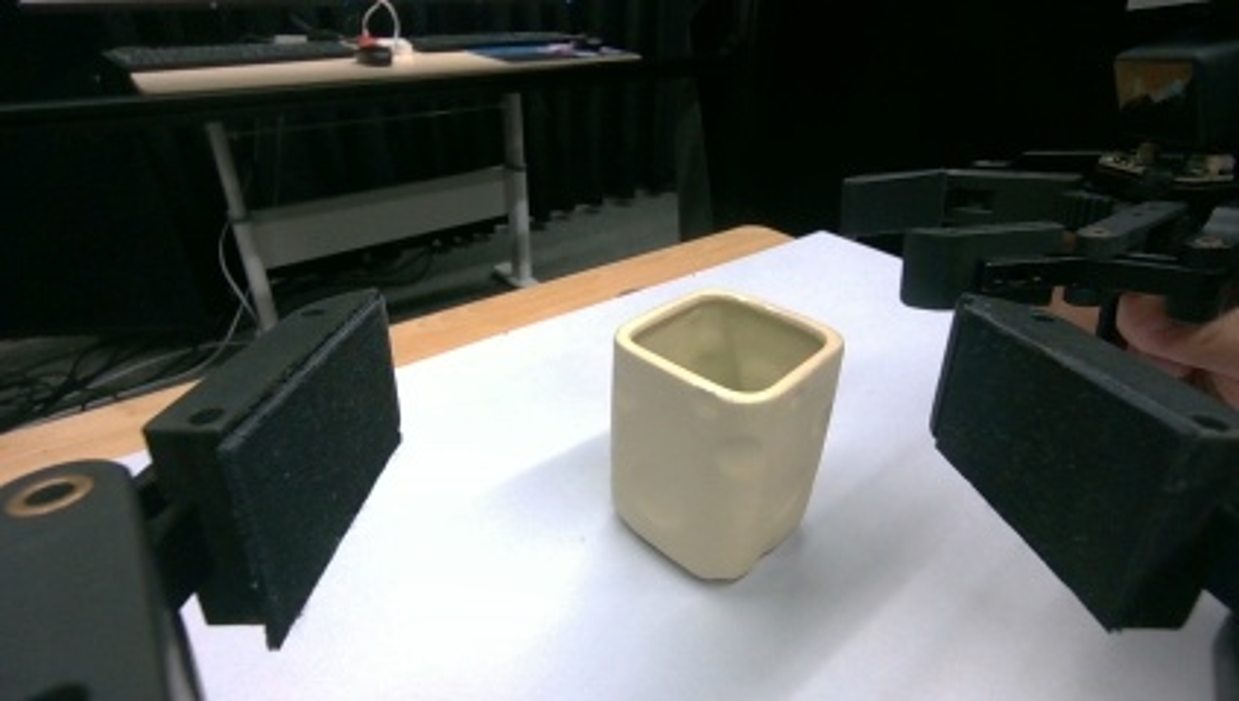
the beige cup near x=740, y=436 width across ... 9.5 centimetres
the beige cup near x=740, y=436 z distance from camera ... 24.4 centimetres
